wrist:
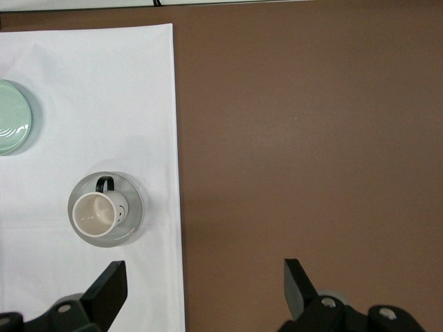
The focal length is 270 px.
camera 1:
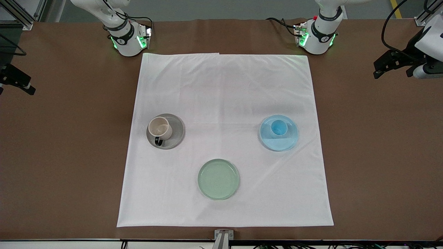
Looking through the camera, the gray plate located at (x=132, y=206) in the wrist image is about 0.643 metres away.
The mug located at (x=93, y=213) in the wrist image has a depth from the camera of 0.640 metres.
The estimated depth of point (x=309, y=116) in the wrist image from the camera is 0.626 metres.
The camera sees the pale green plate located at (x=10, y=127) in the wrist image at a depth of 0.639 metres.
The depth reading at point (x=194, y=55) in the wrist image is 0.631 metres.
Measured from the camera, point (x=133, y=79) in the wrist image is 0.638 metres away.
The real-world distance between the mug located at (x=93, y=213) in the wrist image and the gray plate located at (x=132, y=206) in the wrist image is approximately 0.094 metres.
